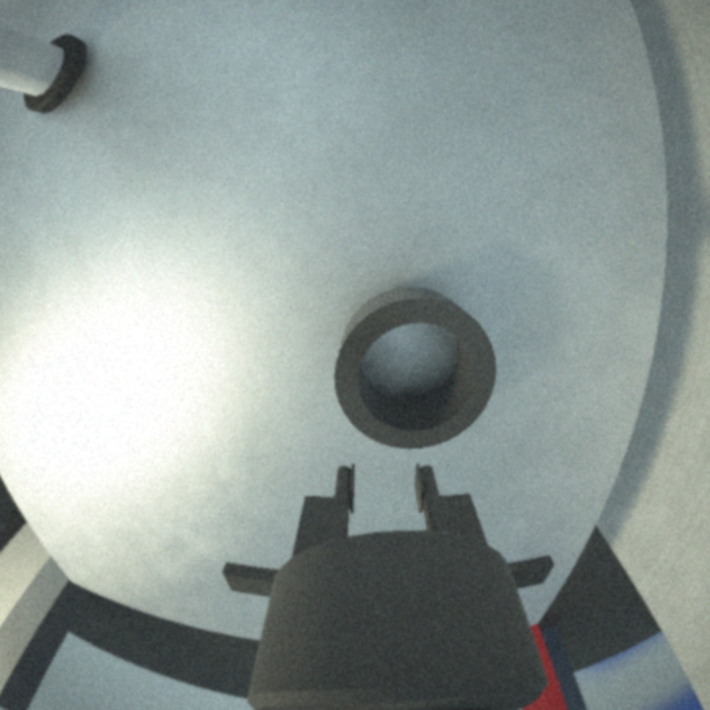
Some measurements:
> Does the point at (x=357, y=305) lie beyond 0.1 meters of the camera?
yes
> What's the range from the camera to the point at (x=515, y=379)?
I'd estimate 0.27 meters.
> The point at (x=122, y=374) and the point at (x=307, y=243): distance?
They're about 0.22 meters apart.
> How far does the point at (x=122, y=374) lie from the point of view of this shot?
Depth: 0.28 meters.
> Estimate how far the point at (x=357, y=305) lies from the point at (x=515, y=379) in the physical scene.
About 0.14 meters apart.
> Tell me how far into the scene the point at (x=307, y=243) sits, measured from the camera.
About 0.24 meters from the camera.
> Please report the distance between the lens and the point at (x=443, y=118).
Roughly 0.20 meters from the viewpoint.
